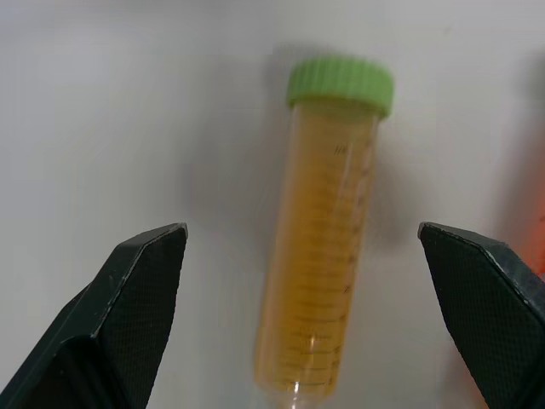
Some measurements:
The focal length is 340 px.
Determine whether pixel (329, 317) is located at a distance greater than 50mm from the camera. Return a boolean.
True
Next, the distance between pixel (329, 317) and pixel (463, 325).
42mm.
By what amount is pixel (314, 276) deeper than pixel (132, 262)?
39mm.
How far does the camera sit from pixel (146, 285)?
71mm.
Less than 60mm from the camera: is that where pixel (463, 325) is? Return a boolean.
False
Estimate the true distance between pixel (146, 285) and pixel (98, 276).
10mm.
